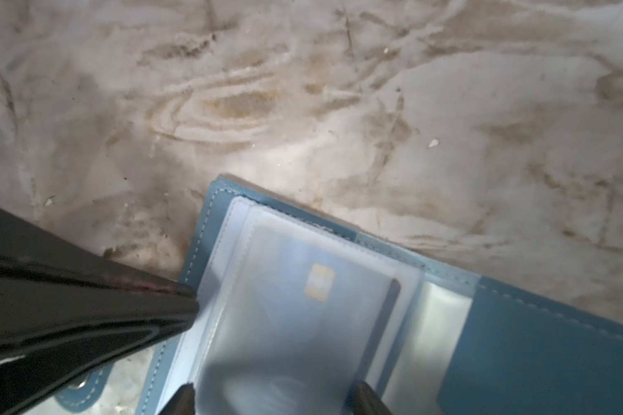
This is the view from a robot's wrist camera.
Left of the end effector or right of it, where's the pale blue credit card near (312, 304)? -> Right
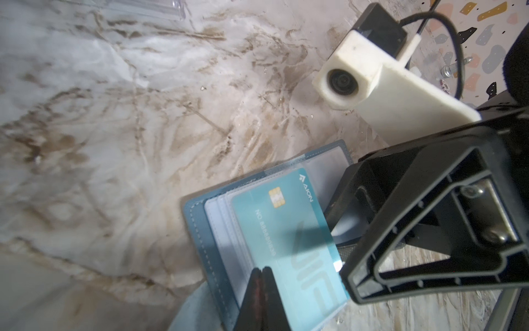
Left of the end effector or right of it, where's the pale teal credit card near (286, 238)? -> Right
